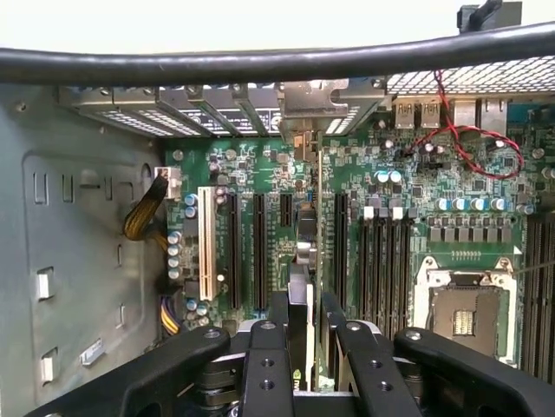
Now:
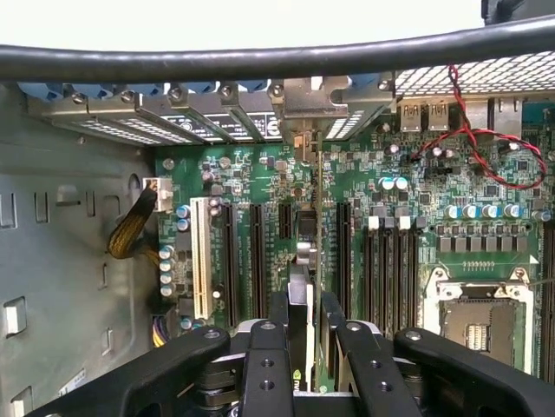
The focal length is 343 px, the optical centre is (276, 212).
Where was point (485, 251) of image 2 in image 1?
[472, 241]
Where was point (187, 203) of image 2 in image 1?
[195, 192]
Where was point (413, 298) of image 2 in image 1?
[404, 284]
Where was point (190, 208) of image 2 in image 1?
[197, 196]
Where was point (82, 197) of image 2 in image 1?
[102, 182]
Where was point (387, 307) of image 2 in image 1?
[380, 292]
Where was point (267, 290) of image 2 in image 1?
[268, 275]
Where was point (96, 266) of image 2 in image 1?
[112, 246]
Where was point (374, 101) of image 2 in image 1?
[368, 97]
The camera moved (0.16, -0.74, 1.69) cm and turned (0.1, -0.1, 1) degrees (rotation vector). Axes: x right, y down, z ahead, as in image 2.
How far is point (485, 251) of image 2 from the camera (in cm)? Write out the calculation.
Same point in image 1: (472, 241)
Lens distortion: small
Corrected for the turn = (472, 241) rotated by (-0.1, 0.1, -1) degrees = (473, 238)
Shift in y = 238 − 251 = -13 px
Pixels from centre = 238 − 212 = 26 px
Depth = (focal length × move down − pixels from centre × move ahead) ÷ shift = (343 × (-0.74) − 26 × 1.69) ÷ (-13) = (-253.82 − 43.94) ÷ (-13) = -297.76 ÷ (-13) = 22.9 cm
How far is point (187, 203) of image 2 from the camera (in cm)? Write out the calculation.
Same point in image 1: (195, 192)
Lens distortion: small
Corrected for the turn = (195, 192) rotated by (-0.1, 0.1, -1) degrees = (195, 194)
Shift in y = 194 − 203 = -9 px, too small to triangulate
Depth ≈ 25.0 cm
